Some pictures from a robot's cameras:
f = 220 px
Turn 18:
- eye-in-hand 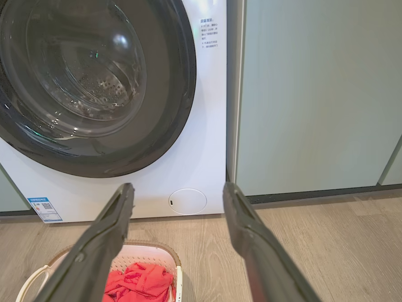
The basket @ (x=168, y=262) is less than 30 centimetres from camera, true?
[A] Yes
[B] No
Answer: B
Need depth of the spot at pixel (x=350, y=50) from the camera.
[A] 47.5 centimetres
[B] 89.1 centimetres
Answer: A
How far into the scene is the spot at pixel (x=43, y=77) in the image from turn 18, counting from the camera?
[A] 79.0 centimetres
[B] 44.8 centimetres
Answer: B
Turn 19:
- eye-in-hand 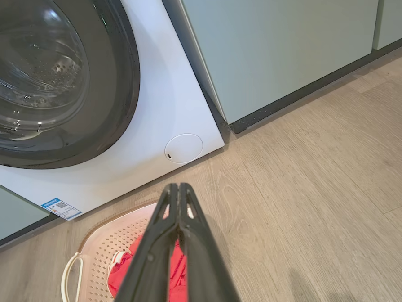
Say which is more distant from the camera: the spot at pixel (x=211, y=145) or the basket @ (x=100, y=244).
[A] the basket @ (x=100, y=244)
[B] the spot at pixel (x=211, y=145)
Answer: B
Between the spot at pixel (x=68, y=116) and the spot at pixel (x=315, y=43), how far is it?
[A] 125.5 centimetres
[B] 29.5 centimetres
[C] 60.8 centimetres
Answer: C
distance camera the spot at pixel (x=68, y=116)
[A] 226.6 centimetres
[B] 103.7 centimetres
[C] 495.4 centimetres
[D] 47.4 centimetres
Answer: D
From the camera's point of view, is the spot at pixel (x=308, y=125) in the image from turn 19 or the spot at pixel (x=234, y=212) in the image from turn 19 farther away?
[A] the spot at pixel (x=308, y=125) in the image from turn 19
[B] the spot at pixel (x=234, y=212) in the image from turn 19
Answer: A
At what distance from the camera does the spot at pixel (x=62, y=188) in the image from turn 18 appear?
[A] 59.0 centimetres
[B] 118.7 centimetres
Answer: A
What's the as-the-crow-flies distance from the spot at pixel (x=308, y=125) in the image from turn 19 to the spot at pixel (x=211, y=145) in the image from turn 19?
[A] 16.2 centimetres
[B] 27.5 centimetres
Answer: B
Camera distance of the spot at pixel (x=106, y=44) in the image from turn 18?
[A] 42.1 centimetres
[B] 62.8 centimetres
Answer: A
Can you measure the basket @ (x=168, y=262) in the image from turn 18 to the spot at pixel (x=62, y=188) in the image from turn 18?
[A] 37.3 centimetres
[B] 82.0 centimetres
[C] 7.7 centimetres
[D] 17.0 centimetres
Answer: A
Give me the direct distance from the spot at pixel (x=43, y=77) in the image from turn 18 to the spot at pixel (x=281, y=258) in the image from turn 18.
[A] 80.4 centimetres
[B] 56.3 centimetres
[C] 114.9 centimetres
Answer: B
